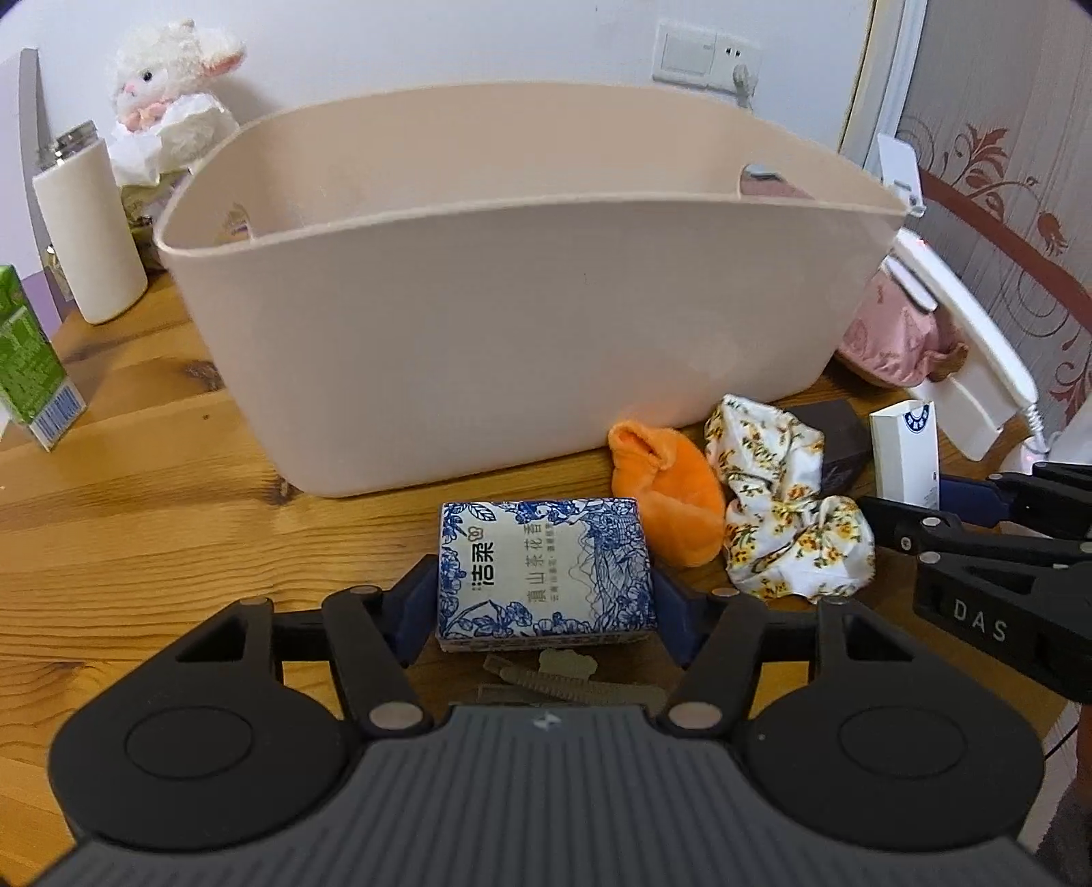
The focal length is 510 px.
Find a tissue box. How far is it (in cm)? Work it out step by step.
Location: (529, 574)
Opposite edges: (542, 501), (546, 646)
Size in pixels = √((546 − 542)² + (646 − 501)²) = 145 px
Actual size ≈ 4.3 cm
Distance = focal length × actual size / size in pixels = 510 × 4.3 / 145 = 15.1 cm
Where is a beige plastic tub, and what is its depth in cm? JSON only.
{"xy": [452, 282], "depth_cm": 12.2}
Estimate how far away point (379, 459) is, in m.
0.17
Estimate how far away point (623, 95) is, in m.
0.27
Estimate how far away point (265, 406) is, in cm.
13.9
